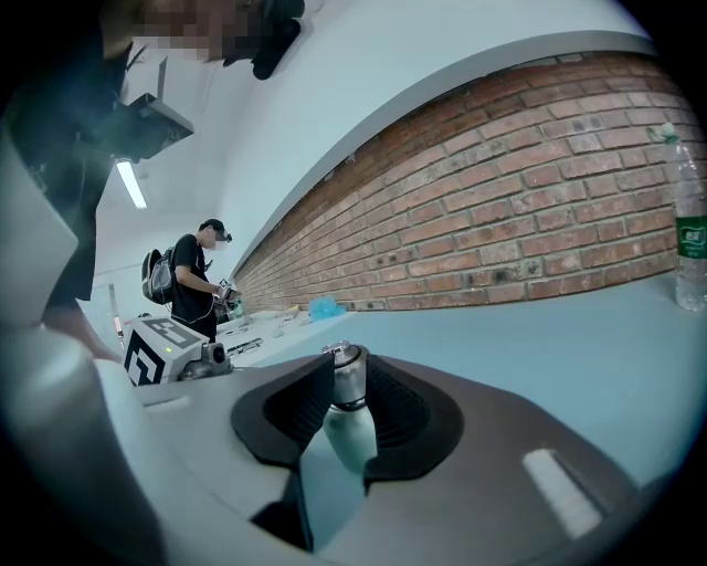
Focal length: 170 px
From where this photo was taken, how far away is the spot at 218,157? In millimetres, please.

Looks like 1750 millimetres.

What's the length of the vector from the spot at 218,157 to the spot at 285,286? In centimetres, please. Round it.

~241 centimetres

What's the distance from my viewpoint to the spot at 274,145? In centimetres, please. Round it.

The depth is 78 centimetres.

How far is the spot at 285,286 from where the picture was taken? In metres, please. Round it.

About 1.27 metres from the camera.

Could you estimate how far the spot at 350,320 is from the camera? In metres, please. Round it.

It's 0.67 metres away.

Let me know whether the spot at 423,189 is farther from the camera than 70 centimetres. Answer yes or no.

no

